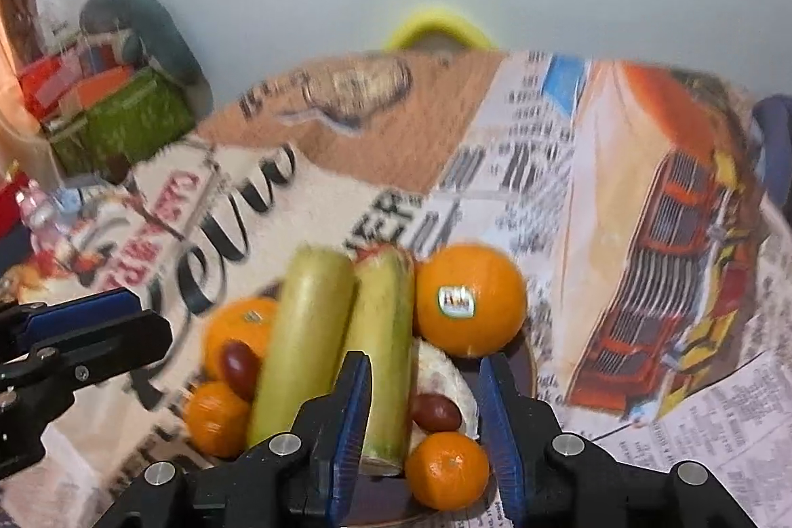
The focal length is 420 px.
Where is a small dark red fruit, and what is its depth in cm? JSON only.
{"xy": [435, 413], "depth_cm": 18.1}
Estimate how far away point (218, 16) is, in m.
1.148
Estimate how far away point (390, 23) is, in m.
1.107
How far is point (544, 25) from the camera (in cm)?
101.7
